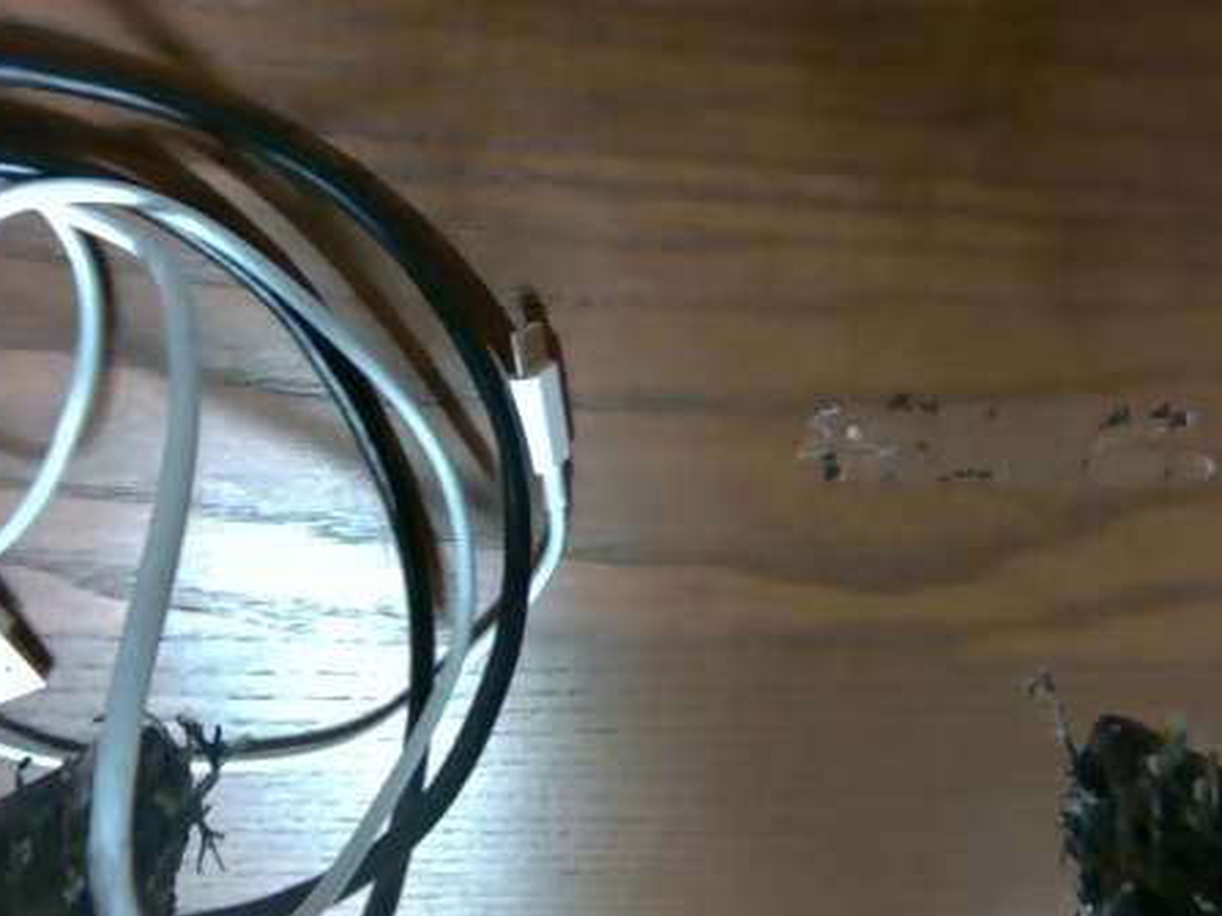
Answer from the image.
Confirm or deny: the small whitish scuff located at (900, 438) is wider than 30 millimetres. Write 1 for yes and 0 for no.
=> 0
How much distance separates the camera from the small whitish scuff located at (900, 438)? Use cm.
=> 15.9
